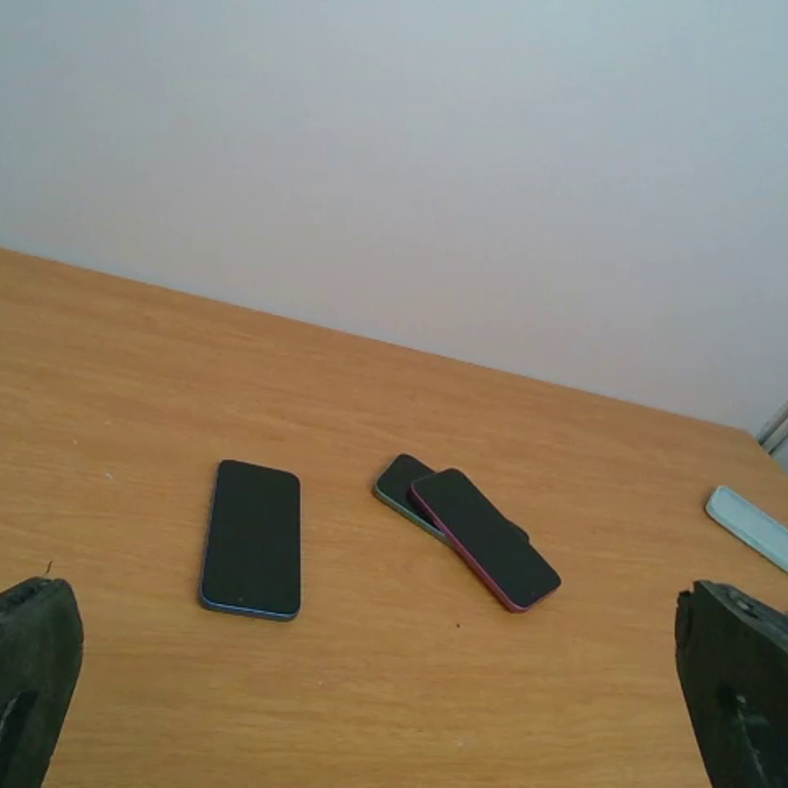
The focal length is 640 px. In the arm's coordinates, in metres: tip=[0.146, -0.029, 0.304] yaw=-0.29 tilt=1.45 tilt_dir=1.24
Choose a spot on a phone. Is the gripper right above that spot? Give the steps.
Phone: pixel (250, 578)
Spot straight below the gripper: below the image
Gap right in the image ≈ 0.010 m
Gap up in the image ≈ 0.243 m
Image right, in the arm's axes = (cos(yaw), sin(yaw)) = (cos(-0.29), sin(-0.29)) = (0.958, -0.286)
Image up, in the arm's axes = (-sin(yaw), cos(yaw)) = (0.286, 0.958)
Move = gap right × image right + gap up × image up = 0.010 × (0.958, -0.286) + 0.243 × (0.286, 0.958) = (0.079, 0.230) m
New position = tip + move = (0.146, -0.029) + (0.079, 0.230) = (0.225, 0.201) m
Distance to move = √(0.079² + 0.230²) = 0.243 m
Lined up (within 0.02 m)? 0.243 ≥ 0.02, so no
